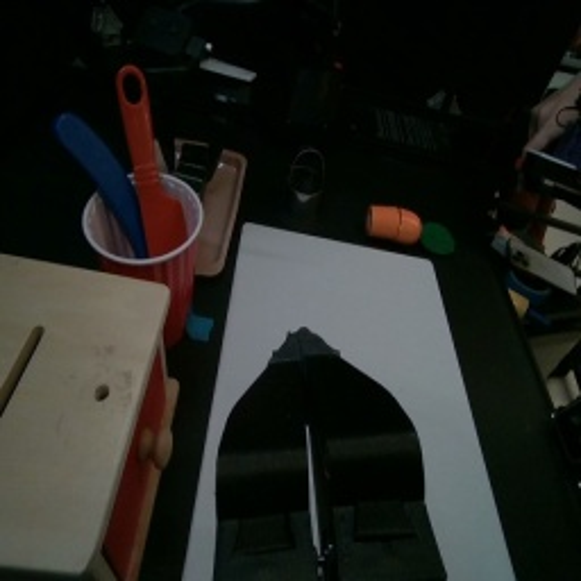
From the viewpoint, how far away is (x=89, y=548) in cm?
16.0

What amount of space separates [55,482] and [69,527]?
0.020m

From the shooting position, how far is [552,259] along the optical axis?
0.807 m

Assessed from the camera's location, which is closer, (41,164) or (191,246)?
(191,246)

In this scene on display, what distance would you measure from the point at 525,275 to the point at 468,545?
24.04 inches

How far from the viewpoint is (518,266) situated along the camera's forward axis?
29.00 inches

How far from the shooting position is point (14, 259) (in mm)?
240

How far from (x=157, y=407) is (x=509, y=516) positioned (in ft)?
0.987

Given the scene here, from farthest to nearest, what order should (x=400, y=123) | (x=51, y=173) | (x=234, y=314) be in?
(x=400, y=123)
(x=51, y=173)
(x=234, y=314)

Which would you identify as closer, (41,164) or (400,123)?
(41,164)

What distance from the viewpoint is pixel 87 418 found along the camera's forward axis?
0.191 metres

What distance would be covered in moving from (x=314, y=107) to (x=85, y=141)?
15.30 inches

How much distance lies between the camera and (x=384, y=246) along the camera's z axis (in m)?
0.481

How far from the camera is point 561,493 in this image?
31.7 centimetres

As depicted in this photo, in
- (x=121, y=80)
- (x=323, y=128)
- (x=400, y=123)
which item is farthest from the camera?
(x=400, y=123)

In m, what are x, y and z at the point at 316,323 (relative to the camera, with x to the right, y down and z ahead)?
(0.026, 0.026, 0.386)

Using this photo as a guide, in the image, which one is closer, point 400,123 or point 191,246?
point 191,246

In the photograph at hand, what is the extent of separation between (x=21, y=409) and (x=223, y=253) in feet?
0.838

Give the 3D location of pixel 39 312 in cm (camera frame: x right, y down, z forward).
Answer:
(-16.1, 1.0, 22.1)

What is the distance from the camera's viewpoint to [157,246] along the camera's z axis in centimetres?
31.9

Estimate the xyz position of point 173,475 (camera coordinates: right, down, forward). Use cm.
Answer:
(-9.6, 11.1, 28.0)

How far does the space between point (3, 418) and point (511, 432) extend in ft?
1.344

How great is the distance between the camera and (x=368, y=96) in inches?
29.54
